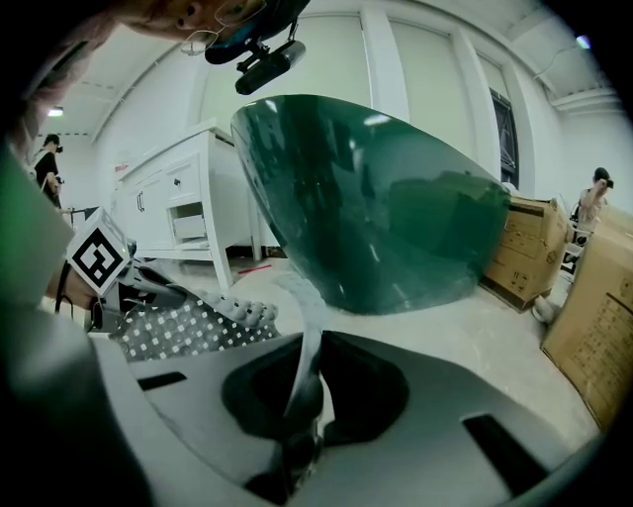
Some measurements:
Q1. In three-dimensional space, how far apart are the point at x=195, y=208 and the point at x=195, y=280? (Unit: millimeters)
A1. Roughly 445 mm.

Q2. Locate a white cabinet and estimate the distance from the camera (millimeters). If something is missing from the image, reply "none".
A2. x=187, y=203, 550 mm

